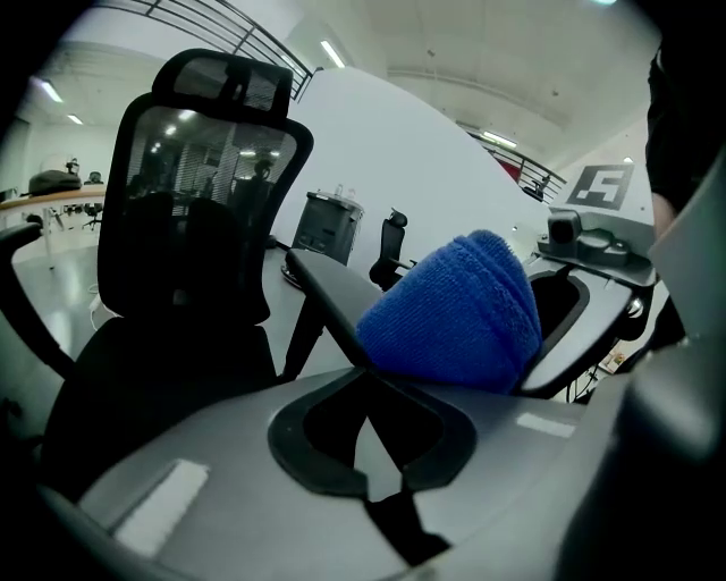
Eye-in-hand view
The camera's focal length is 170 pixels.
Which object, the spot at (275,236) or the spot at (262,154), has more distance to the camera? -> the spot at (275,236)
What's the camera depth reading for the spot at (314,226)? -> 1.65 metres
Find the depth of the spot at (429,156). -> 1.76 metres
